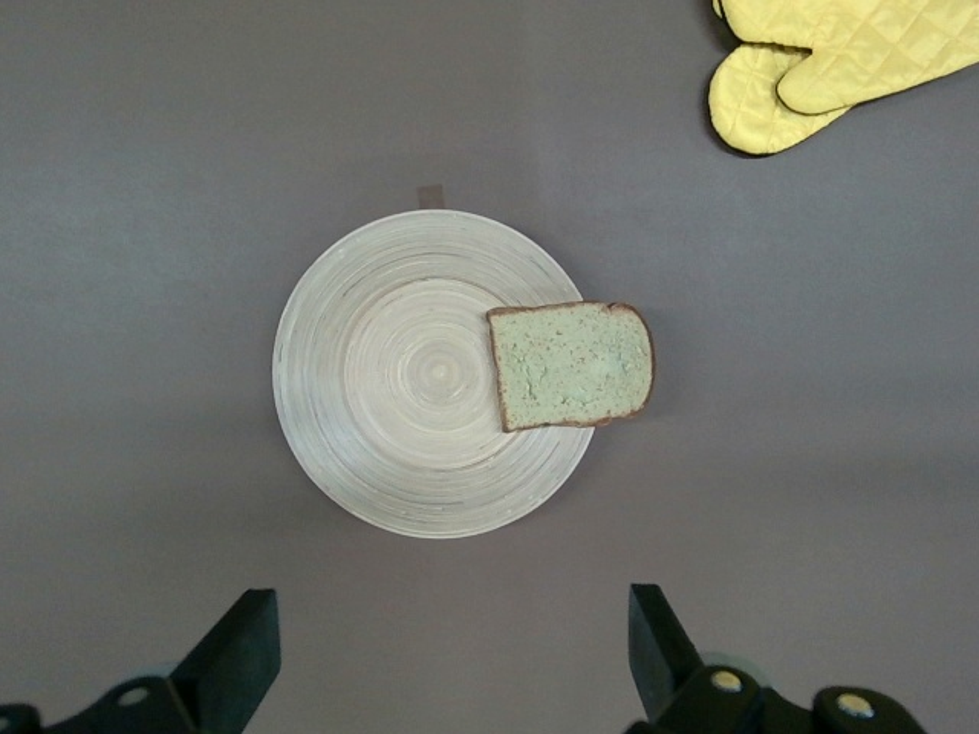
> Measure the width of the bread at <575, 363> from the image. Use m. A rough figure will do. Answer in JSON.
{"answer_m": 0.14}
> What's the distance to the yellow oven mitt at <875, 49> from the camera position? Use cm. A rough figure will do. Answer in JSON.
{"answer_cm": 51}
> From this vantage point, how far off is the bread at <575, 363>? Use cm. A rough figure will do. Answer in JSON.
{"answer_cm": 52}
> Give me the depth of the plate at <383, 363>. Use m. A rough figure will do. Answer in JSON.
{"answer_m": 0.56}
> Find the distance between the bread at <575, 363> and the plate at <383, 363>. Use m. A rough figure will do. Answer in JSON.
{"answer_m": 0.18}
